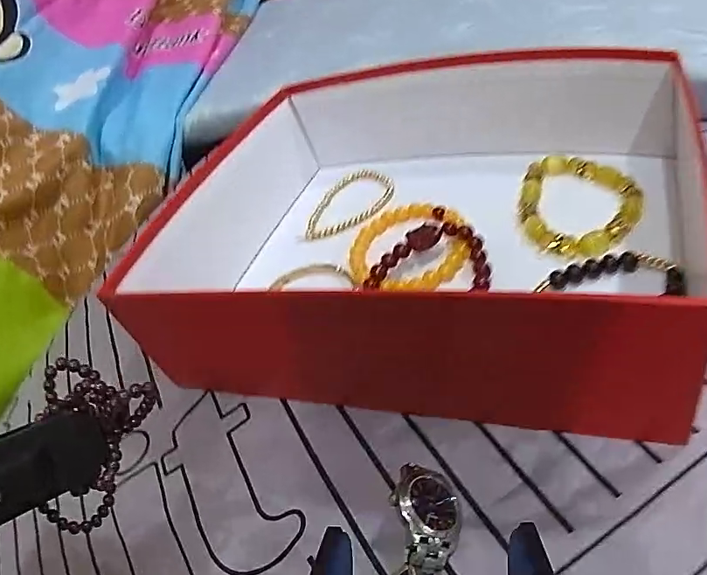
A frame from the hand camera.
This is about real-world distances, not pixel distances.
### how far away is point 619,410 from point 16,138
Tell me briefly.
I'd say 52.3 centimeters.

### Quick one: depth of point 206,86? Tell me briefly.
It's roughly 50.9 centimeters from the lens.

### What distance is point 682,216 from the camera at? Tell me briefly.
Depth: 21.8 centimeters.

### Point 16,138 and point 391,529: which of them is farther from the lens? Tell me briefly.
I'd go with point 16,138.

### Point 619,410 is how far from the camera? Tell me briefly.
Depth: 14.6 centimeters.

